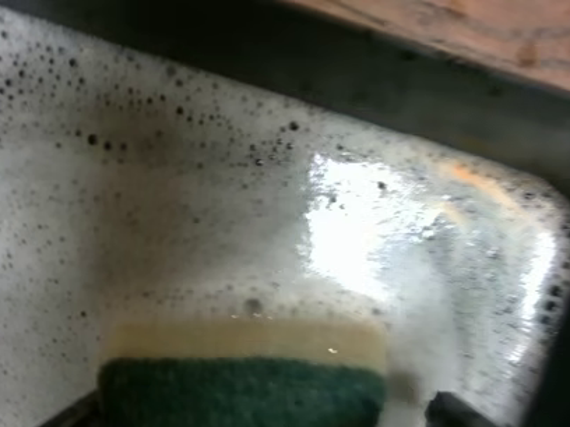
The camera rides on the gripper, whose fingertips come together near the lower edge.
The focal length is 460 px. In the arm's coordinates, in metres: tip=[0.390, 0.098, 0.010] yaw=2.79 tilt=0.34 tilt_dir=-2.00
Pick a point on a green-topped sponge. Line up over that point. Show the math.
Green-topped sponge: pixel (245, 412)
Where the gripper would land: (269, 412)
Error right in the image: about -0.004 m
Error up in the image: about 0.005 m
Image right, in the arm's axes = (cos(yaw), sin(yaw)) = (cos(2.79), sin(2.79)) = (-0.939, 0.344)
Image up, in the arm's axes = (-sin(yaw), cos(yaw)) = (-0.344, -0.939)
Move = error right * image right + error up * image up = -0.004 * (-0.939, 0.344) + 0.005 * (-0.344, -0.939) = (0.002, -0.006) m
New position = tip + move = (0.390, 0.098) + (0.002, -0.006) = (0.392, 0.092) m
Distance to move = sqrt(0.002^2 + (-0.006)^2) = 0.006 m
Lined up already (within 0.02 m)? 0.006 < 0.02, so yes
